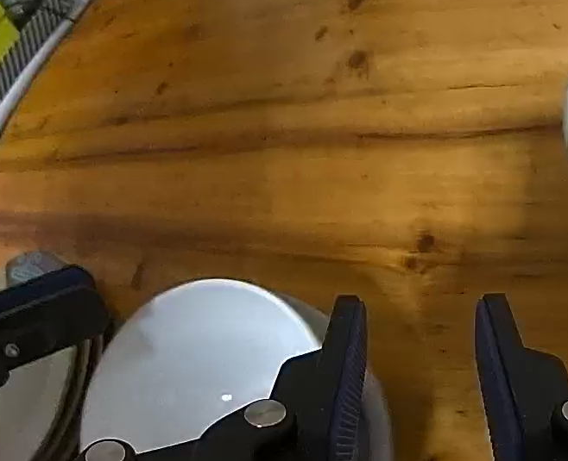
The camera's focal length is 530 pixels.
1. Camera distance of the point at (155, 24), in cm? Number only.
48
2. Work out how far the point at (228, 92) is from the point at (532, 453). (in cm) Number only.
33
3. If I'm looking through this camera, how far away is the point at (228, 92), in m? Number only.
0.36
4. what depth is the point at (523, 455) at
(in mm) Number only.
71
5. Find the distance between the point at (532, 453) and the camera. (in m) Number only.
0.07
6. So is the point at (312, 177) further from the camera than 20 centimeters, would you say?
yes
